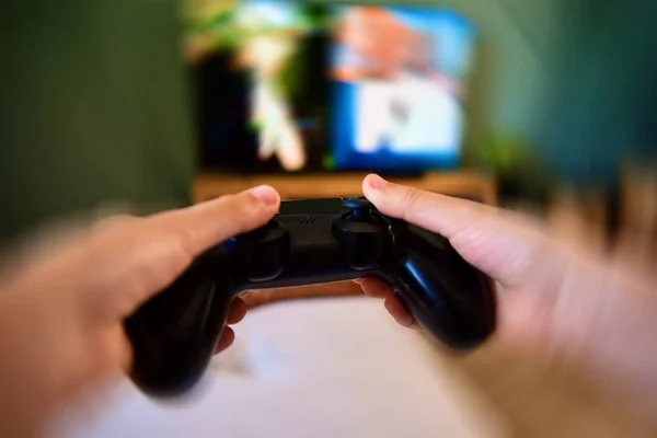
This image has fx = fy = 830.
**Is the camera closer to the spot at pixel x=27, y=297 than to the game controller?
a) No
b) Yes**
b)

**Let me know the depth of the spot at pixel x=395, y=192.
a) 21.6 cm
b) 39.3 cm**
b)

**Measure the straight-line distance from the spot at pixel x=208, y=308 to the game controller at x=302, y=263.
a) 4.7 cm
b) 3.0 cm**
a)

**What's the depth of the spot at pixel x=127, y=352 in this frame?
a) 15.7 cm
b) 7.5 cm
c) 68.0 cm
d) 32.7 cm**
d)

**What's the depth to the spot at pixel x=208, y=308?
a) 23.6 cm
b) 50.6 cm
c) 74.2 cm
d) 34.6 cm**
d)

